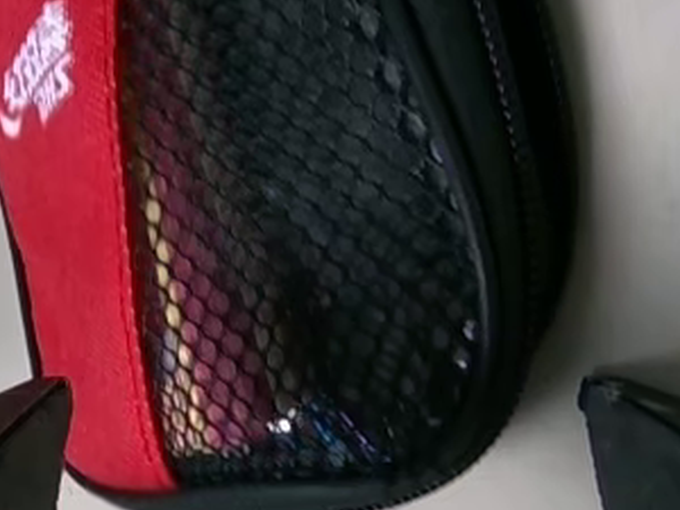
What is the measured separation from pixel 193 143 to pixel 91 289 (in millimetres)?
38

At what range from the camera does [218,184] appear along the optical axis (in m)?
0.133

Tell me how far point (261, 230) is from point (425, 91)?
0.033 metres

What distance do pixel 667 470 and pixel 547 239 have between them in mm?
32

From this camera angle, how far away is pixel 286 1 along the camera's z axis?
0.395 ft

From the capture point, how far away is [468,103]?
11.0cm

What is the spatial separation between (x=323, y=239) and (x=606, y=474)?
0.158 feet

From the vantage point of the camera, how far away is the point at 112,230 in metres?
0.147

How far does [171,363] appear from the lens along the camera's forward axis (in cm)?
14.6

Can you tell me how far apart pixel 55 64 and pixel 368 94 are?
0.061m

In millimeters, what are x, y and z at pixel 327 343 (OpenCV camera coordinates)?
(-2, 13, 127)

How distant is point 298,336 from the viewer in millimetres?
130

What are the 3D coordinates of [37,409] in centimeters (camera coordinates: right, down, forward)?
(-3.7, 1.9, 10.4)

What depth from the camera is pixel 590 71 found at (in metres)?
0.114

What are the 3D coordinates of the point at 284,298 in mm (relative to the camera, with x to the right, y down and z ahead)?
(-8, 6, 130)

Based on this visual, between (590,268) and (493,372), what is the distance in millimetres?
18

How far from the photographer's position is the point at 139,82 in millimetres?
137

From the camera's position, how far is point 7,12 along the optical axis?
0.512 ft
